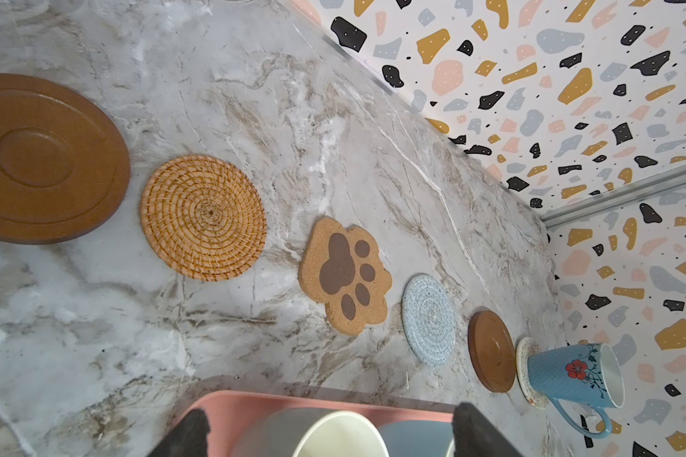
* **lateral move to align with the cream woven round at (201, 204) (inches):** left 4
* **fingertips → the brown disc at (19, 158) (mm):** 256
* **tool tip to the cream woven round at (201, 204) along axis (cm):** 21
